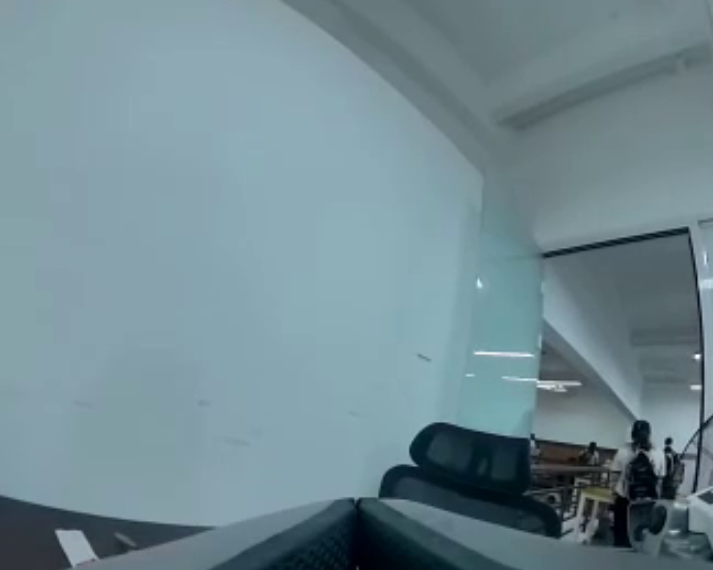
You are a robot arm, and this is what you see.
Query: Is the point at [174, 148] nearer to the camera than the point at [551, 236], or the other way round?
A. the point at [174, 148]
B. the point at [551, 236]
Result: A
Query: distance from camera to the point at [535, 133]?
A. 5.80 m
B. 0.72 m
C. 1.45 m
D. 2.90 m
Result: D
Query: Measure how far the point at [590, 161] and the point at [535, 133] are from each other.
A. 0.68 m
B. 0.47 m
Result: A
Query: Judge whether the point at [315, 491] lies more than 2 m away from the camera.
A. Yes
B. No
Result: B
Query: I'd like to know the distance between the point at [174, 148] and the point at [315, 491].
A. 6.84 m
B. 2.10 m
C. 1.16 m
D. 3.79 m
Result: C
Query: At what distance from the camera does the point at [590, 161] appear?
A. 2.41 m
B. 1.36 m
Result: A
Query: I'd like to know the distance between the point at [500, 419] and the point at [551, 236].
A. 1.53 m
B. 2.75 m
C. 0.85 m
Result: A
